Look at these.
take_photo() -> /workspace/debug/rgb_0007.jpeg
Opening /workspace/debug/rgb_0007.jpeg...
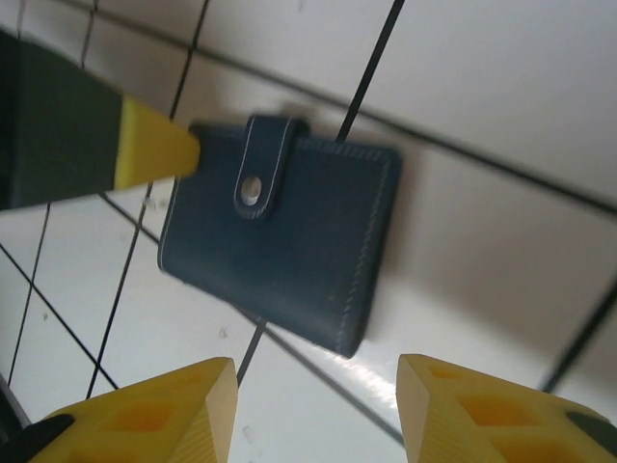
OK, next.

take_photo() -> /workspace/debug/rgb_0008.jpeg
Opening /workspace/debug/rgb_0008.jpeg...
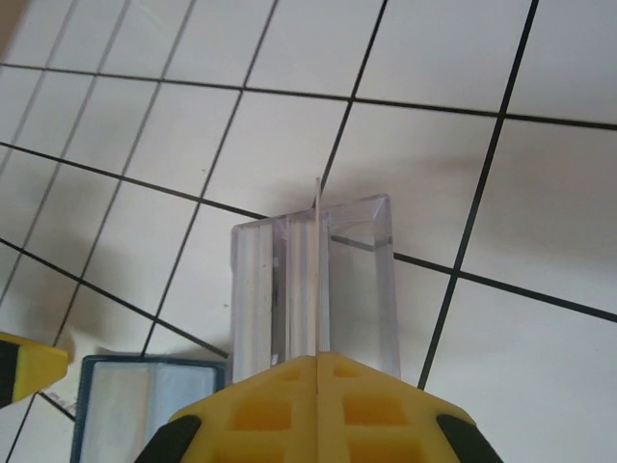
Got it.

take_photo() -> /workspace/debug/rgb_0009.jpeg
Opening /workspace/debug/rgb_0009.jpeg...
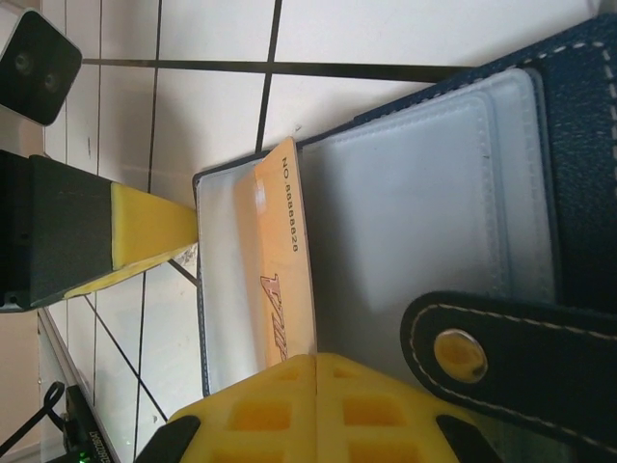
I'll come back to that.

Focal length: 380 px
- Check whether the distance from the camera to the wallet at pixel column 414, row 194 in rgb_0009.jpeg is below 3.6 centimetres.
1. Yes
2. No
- 2
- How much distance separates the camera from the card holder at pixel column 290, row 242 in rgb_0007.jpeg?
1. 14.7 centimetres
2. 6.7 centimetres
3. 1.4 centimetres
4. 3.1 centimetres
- 1
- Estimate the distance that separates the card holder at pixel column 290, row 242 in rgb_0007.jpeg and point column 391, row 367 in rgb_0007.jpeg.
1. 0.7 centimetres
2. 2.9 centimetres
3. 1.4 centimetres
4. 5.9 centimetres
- 4
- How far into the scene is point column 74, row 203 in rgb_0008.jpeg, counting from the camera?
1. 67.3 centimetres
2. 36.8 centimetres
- 2
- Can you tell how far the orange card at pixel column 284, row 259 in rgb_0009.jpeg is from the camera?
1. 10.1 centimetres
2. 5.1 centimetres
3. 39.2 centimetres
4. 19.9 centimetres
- 1
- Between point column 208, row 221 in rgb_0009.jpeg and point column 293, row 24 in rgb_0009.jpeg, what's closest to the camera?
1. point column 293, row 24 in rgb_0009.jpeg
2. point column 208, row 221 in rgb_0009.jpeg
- 1
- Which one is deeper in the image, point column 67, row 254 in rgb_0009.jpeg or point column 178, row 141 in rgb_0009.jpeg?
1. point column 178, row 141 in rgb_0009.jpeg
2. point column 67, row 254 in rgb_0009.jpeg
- 1
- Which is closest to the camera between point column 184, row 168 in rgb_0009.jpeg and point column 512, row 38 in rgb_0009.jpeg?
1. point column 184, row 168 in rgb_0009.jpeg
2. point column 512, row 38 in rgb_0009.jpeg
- 2
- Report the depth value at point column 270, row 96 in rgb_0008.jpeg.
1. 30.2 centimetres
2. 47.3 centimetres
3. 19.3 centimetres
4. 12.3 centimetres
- 1
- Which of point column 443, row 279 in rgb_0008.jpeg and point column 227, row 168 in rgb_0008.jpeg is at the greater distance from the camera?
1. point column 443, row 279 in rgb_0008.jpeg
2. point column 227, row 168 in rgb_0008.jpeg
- 2
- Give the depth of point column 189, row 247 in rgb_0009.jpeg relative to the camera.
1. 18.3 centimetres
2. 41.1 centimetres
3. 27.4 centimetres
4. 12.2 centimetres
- 1
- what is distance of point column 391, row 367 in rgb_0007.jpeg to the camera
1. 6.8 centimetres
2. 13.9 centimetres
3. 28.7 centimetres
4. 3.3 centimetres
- 2
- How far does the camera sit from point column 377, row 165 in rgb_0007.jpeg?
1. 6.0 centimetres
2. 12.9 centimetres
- 2
